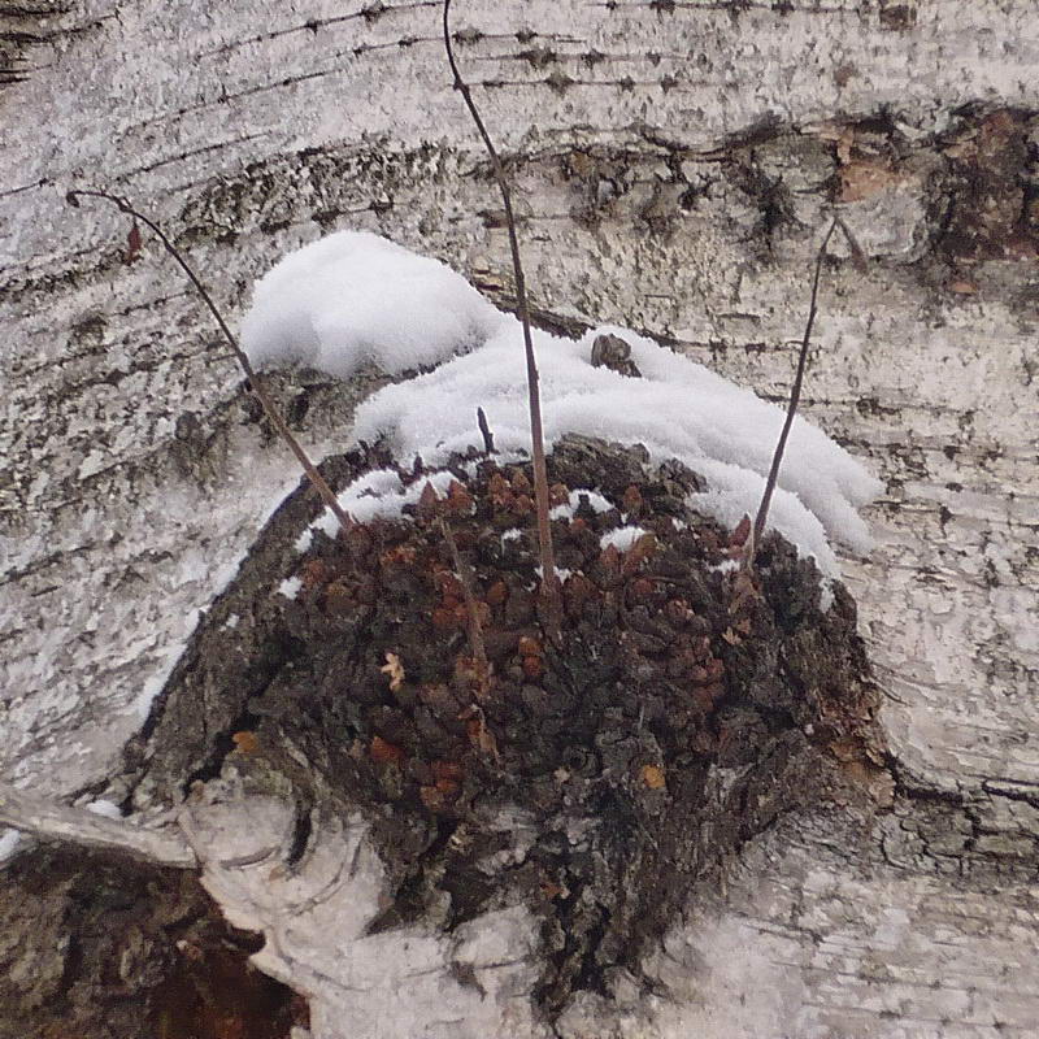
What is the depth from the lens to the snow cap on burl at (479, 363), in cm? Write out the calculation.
Edge pixels: (250, 299), (871, 535)
Actual size parallel to the image plane ≈ 21.0 cm
Apparent size = √((871 − 250)² + (535 − 299)²) = 664 px
Focal length ≈ 4280 px
Depth = focal length × actual size / apparent size = 4280 × 21.0 / 664 = 135.4 cm
